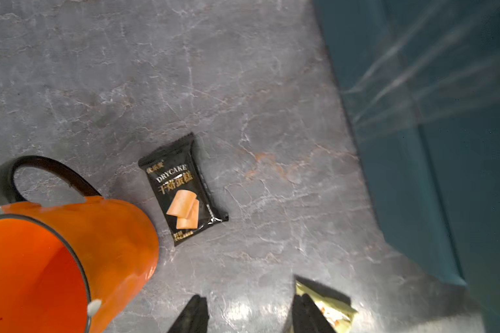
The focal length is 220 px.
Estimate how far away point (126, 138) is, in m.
0.196
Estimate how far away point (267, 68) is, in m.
0.182
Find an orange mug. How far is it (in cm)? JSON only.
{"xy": [42, 262], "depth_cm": 16.5}
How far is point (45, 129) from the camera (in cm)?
20.2
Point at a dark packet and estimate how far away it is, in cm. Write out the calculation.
Position in the image: (191, 213)
Edges: (164, 145), (202, 230)
Size in pixels = sqrt((202 - 164)^2 + (230 - 145)^2) = 93 px
Real size: about 7.6 cm
Depth = focal length * real size / size in pixels = 220 * 7.6 / 93 = 18.0 cm
